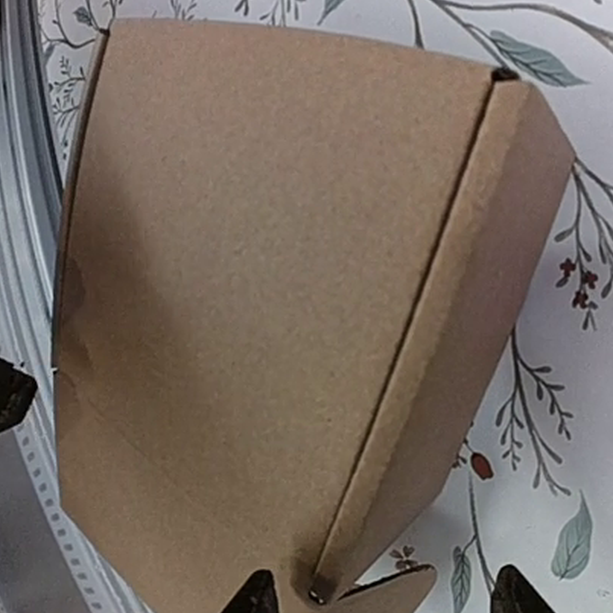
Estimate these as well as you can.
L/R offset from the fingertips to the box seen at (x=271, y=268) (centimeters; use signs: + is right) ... -2.0
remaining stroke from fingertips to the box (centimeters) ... 2.2
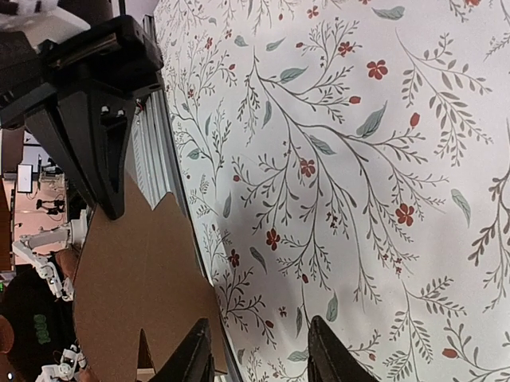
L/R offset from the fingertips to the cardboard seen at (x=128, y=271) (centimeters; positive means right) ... -8.0
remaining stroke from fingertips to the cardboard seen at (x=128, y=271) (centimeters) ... 5.4
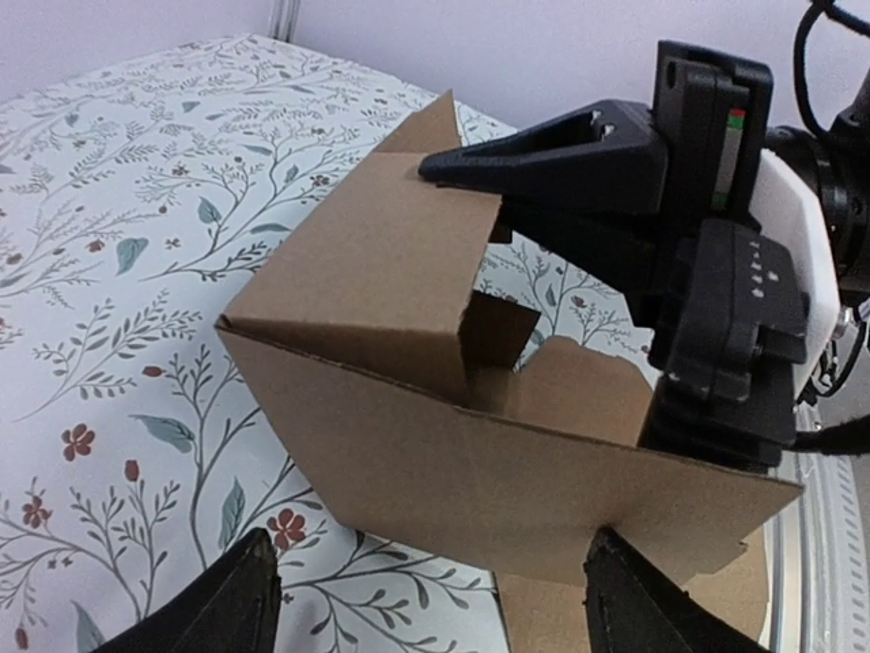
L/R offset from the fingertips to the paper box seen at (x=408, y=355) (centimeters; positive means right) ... -0.5
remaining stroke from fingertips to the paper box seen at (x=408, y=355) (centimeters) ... 1.8
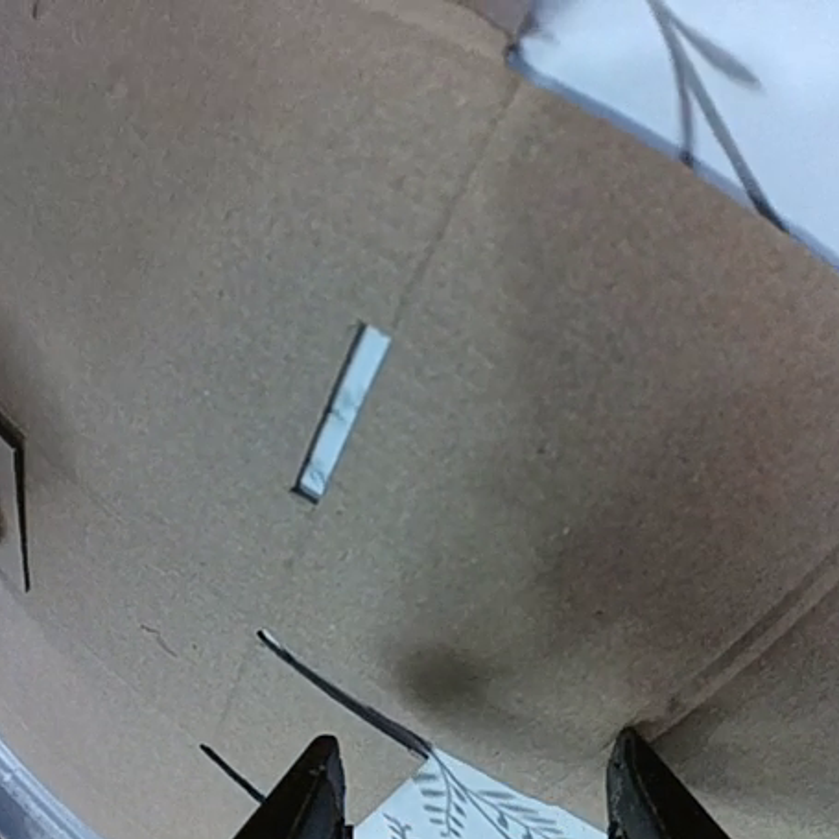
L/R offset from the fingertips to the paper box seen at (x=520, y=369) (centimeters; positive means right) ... 0.5
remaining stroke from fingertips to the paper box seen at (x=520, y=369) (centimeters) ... 0.8
